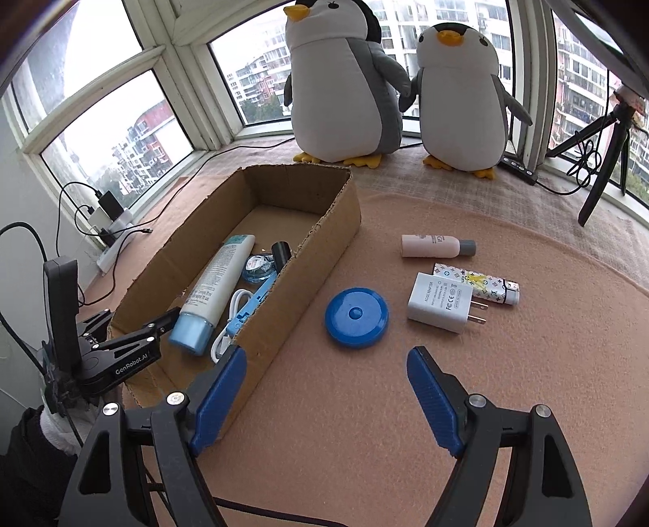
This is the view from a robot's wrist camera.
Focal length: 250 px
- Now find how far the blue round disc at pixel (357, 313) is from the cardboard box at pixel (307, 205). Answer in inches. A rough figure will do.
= 6
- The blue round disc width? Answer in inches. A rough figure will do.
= 2
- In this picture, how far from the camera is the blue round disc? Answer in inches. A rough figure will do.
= 8
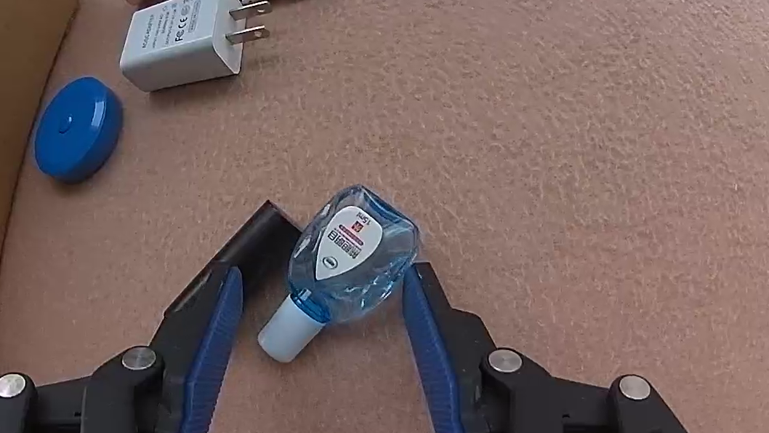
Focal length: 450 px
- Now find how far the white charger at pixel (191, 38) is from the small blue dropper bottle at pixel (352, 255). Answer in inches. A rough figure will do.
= 4
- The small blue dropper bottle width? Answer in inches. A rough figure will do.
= 1
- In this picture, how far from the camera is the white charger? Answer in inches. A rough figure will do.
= 6
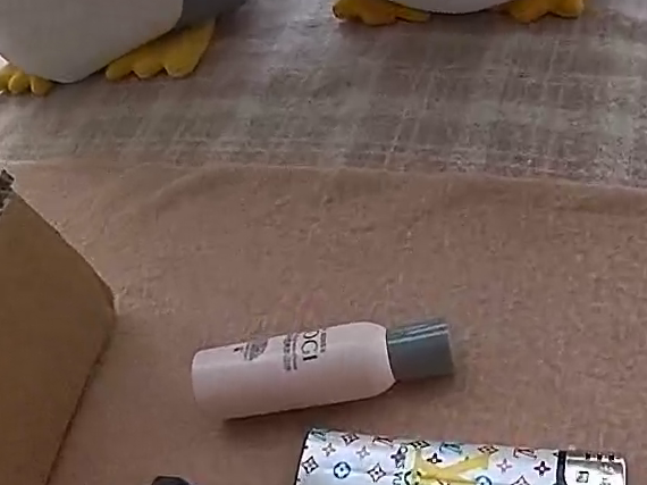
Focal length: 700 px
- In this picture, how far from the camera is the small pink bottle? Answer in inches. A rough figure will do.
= 7
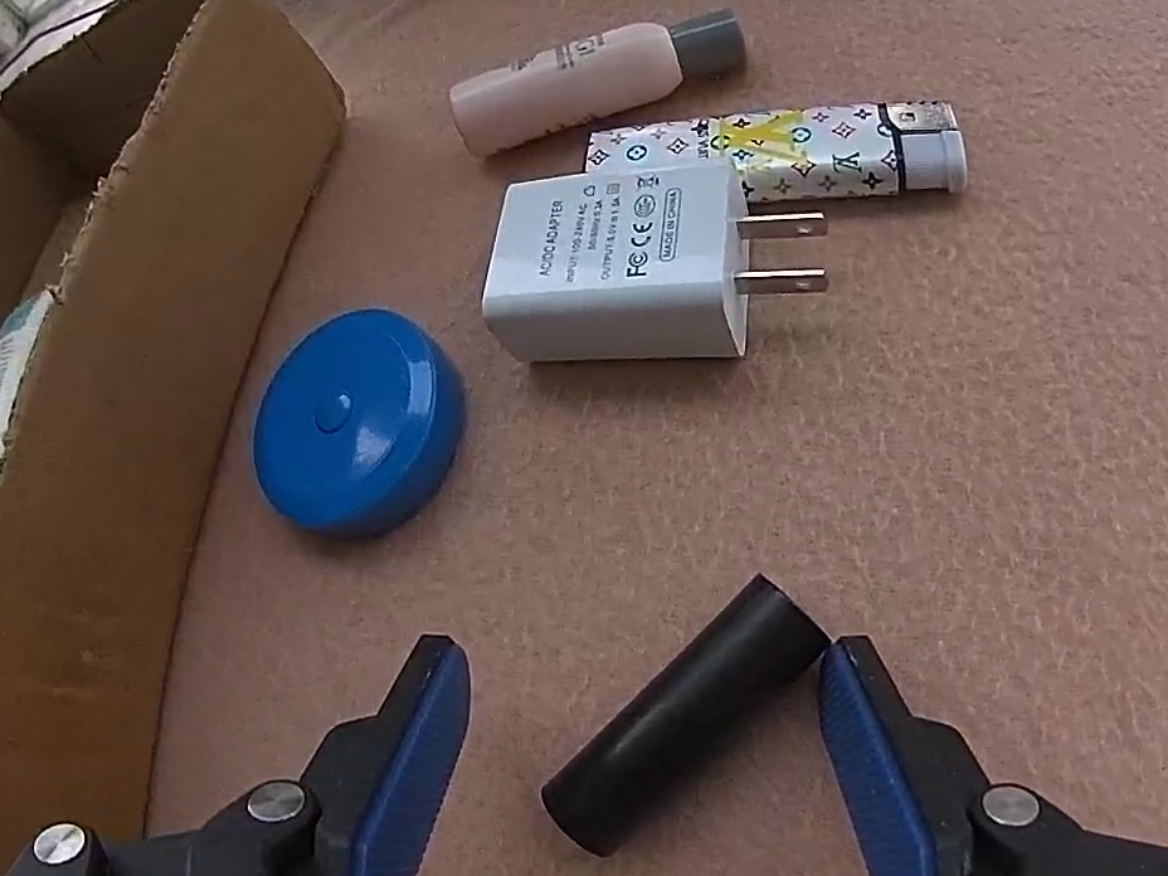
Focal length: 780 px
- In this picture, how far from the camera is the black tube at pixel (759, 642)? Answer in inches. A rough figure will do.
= 5
